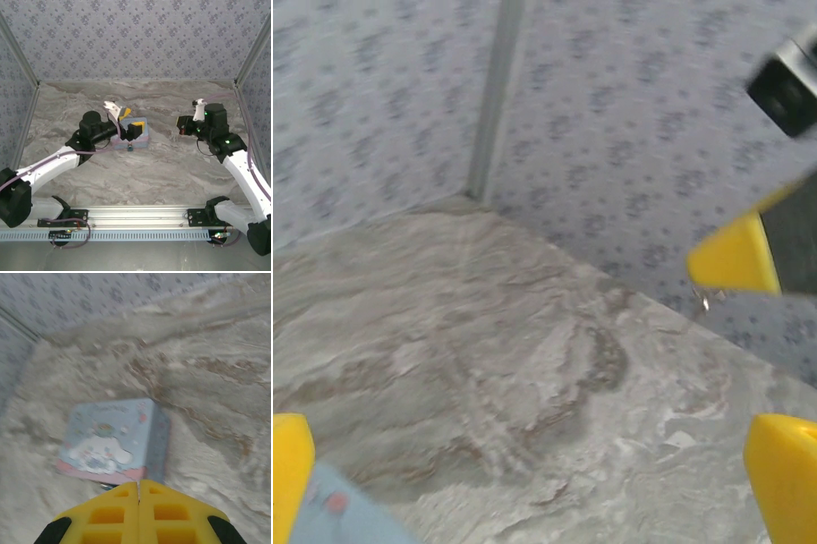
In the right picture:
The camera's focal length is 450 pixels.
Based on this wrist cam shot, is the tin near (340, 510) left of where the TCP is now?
yes
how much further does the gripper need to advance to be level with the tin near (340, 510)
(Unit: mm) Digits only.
95
